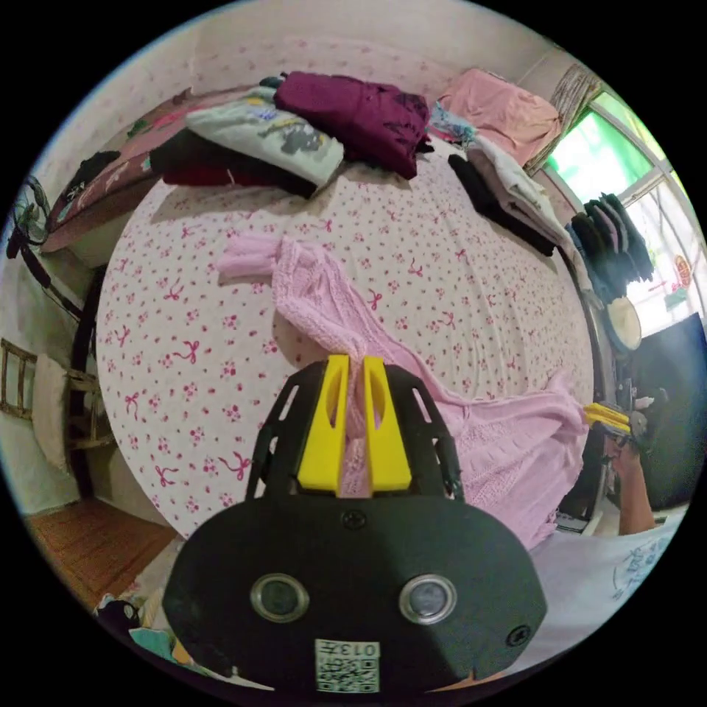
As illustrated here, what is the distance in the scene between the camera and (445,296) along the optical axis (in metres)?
0.261

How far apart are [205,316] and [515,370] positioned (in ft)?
1.372

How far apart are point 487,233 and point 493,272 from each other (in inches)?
4.81

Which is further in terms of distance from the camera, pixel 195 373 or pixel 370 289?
pixel 370 289

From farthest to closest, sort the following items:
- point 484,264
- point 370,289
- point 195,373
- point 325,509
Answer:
point 484,264, point 370,289, point 195,373, point 325,509

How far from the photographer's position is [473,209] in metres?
0.361

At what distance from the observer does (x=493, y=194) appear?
0.329 metres

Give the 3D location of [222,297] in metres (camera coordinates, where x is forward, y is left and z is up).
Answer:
(0.191, 0.146, 0.066)

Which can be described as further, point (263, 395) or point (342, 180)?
point (342, 180)

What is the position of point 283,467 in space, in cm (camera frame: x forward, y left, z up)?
(6.3, 2.5, -3.7)

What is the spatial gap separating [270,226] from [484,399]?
358mm

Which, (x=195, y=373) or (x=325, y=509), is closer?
(x=325, y=509)

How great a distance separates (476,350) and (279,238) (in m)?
0.286

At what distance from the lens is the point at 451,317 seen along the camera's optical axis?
254 millimetres

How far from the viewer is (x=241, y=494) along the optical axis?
0.512ft

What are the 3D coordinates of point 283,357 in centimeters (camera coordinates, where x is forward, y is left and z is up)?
(19.6, 7.2, 0.1)

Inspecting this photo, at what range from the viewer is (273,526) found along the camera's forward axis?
4.2 cm

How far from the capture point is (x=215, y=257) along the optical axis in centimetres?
19.8

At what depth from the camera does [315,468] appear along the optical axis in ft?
0.210

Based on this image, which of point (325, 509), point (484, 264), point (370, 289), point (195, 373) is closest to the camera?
point (325, 509)

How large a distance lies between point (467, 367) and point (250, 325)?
0.257m

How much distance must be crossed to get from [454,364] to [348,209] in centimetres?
26.4

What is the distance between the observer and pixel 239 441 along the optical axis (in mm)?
168
